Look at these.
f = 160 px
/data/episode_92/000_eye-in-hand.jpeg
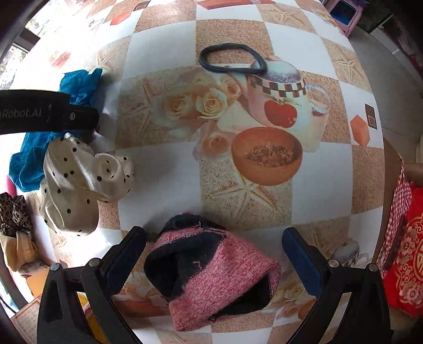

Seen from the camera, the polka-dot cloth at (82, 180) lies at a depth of 7.0 cm.
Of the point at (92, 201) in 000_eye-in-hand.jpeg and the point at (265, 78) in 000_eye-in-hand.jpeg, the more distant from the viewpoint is the point at (265, 78) in 000_eye-in-hand.jpeg.
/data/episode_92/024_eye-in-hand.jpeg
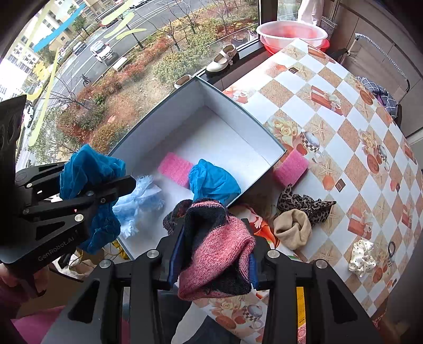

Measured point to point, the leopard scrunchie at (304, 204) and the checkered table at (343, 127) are 23.2 cm apart.
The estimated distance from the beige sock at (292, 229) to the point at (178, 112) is 29.4 cm.
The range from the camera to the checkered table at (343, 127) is 28.2 cm.
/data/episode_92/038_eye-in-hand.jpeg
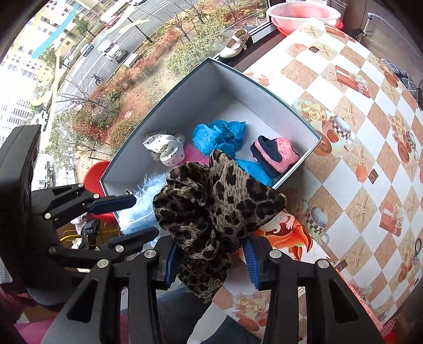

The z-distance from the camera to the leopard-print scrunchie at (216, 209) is 8.4 cm.
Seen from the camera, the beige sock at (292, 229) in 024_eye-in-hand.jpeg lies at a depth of 21.2 cm.
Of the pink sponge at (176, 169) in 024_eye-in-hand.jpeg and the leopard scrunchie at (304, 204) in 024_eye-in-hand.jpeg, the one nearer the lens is the leopard scrunchie.
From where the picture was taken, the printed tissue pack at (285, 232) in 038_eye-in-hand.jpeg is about 18.6 cm away.
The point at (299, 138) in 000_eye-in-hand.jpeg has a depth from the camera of 10.6 cm.
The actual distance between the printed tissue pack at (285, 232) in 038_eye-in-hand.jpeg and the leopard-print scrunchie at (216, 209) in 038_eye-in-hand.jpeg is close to 14.6 cm.
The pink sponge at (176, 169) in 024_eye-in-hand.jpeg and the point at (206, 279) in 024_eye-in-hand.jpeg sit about 24.8 cm from each other.
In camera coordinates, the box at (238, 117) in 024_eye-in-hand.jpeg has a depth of 25.9 cm.
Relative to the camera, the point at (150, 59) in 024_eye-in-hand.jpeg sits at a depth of 194.1 cm.
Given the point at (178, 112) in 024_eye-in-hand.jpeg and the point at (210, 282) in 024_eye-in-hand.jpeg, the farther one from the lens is the point at (178, 112) in 024_eye-in-hand.jpeg.
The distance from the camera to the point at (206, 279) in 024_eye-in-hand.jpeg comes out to 8.1 cm.
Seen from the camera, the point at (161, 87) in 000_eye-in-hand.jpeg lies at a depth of 10.7 cm.
